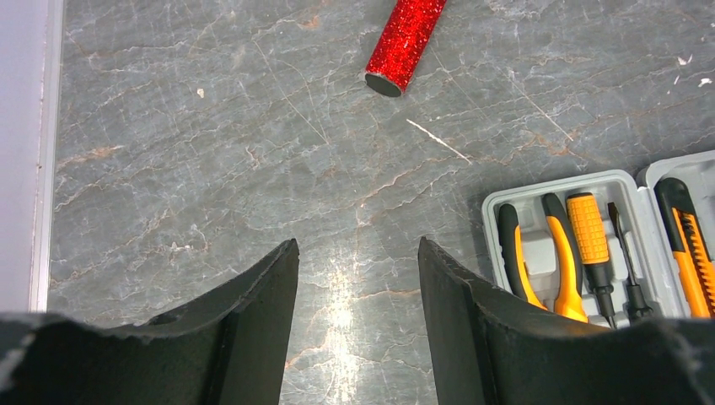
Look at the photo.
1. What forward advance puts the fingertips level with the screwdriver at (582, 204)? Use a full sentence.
Along where the gripper points, the separation between its tips and the screwdriver at (582, 204) is 10.0 centimeters.
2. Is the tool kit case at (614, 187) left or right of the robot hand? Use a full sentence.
In this image, the tool kit case sits on the gripper's right.
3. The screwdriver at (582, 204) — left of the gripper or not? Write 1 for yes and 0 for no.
0
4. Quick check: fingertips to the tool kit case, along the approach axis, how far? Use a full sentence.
The tool kit case lies ahead of the gripper tips, along the gripper axis, by 11.3 centimeters.
